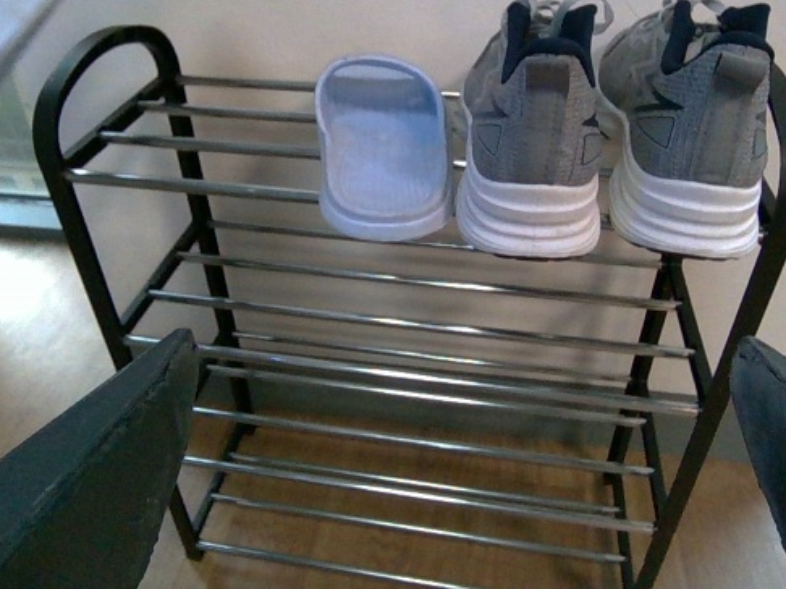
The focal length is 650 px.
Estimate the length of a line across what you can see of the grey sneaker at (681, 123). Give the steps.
Physical size ≈ 13.5 cm
Edge pixels: (674, 250), (689, 0)
Apparent size = √((689 − 674)² + (250 − 0)²) = 250 px
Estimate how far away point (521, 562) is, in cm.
73.4
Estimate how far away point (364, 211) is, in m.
0.399
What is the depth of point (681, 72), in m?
0.321
